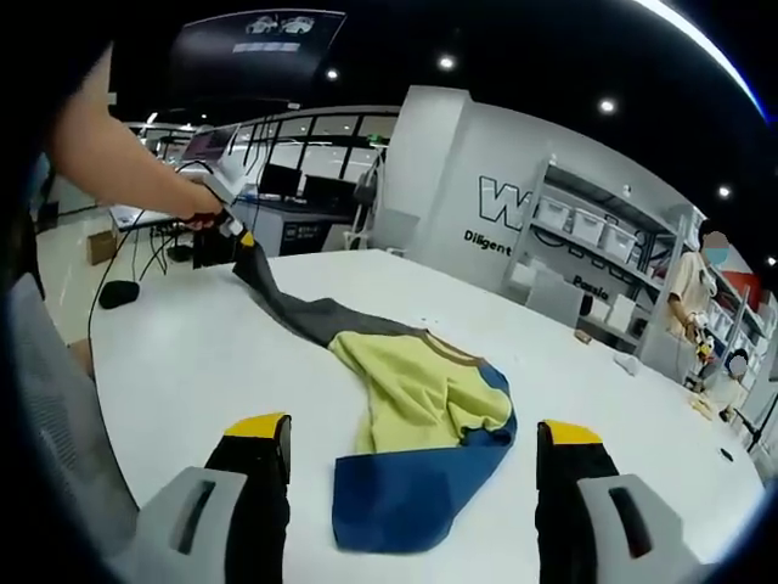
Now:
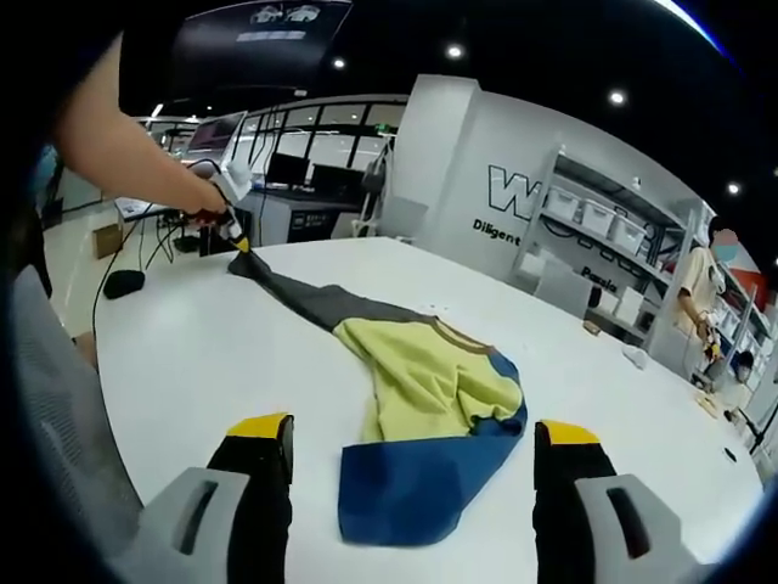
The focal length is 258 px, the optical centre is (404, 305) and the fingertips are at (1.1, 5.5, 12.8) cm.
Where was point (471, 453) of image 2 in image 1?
[461, 463]
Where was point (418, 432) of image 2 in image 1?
[410, 444]
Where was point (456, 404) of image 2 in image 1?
[446, 416]
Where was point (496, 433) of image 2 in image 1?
[486, 444]
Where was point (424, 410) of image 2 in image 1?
[415, 423]
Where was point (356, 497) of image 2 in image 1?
[350, 506]
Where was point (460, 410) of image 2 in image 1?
[450, 422]
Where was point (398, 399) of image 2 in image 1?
[390, 412]
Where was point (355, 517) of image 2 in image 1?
[349, 525]
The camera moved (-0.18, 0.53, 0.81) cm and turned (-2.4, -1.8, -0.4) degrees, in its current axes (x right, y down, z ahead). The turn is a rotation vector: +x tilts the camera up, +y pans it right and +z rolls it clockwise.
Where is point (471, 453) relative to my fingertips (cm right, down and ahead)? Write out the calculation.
Same point in image 1: (461, 463)
Lens distortion: too large to triangulate
Depth by eye ≈ 19.4 cm
Right of the camera ≈ 5.8 cm
Down from the camera ≈ 13.0 cm
Offset = (right, down, depth) - fingertips = (5.8, 13.0, 19.4) - (1.1, 5.5, 12.8) = (4.7, 7.5, 6.6) cm
Between the fingers? no
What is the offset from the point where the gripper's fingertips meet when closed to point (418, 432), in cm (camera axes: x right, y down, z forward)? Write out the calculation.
Same point in image 1: (410, 444)
Lens distortion: small
Corrected for the turn = (410, 444) rotated by (2.4, 1.8, 0.4) degrees = (417, 431)
Parallax in x = 417 - 418 = -1 px, too small to triangulate
Depth by eye ≈ 20.9 cm
Right of the camera ≈ 1.3 cm
Down from the camera ≈ 11.3 cm
Offset = (right, down, depth) - fingertips = (1.3, 11.3, 20.9) - (1.1, 5.5, 12.8) = (0.2, 5.8, 8.1) cm
Between the fingers? no
